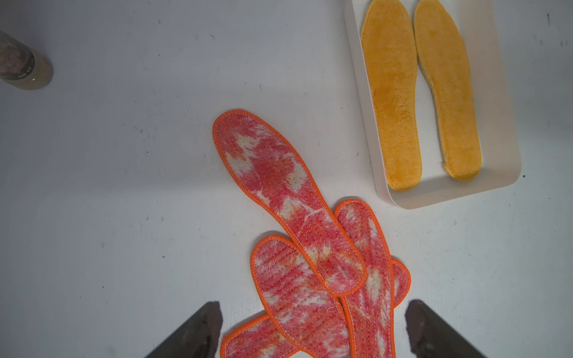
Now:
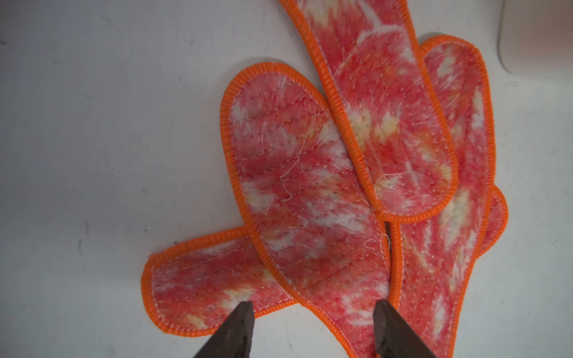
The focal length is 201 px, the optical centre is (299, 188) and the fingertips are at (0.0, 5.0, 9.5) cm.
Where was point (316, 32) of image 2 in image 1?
[286, 222]
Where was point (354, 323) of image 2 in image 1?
[333, 356]
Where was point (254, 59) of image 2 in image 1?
[261, 235]
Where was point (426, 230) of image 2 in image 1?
[360, 295]
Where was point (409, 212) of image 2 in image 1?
[345, 290]
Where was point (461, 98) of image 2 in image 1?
[362, 225]
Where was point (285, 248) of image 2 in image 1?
[288, 320]
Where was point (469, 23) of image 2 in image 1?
[358, 187]
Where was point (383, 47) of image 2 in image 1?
[316, 219]
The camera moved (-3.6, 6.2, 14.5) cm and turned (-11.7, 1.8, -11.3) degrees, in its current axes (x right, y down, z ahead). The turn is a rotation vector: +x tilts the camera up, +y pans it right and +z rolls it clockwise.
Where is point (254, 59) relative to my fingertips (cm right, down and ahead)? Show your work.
In image 1: (261, 235)
Lens distortion: small, but non-square pixels can throw off triangulation
Estimated depth ≈ 11.7 cm
Right of the camera ≈ -2.7 cm
Down from the camera ≈ -7.1 cm
Offset = (right, down, depth) - fingertips = (-2.7, -7.1, 11.7) - (0.0, 5.0, 9.5) = (-2.7, -12.1, 2.2) cm
Would closing now pinch that exact spot? no
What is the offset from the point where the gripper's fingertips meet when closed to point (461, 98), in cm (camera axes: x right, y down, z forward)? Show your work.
In image 1: (362, 225)
Lens distortion: small
Without the rotation = (362, 225) rotated by (11.7, -1.8, 11.3) degrees = (350, 194)
Shift in x = 350 - 461 = -111 px
Pixels from centre = 350 - 299 = 51 px
Depth = (focal length * move right - pixels from centre * move ahead) / shift = (201 * (-3.6) - 51 * 14.5) / (-111) = (-723.6 - 739.5) / (-111) = -1463.1 / (-111) = 13.2 cm
Right of the camera ≈ 10.6 cm
Down from the camera ≈ -5.6 cm
Offset = (right, down, depth) - fingertips = (10.6, -5.6, 13.2) - (0.0, 5.0, 9.5) = (10.6, -10.6, 3.7) cm
Would closing now pinch that exact spot? no
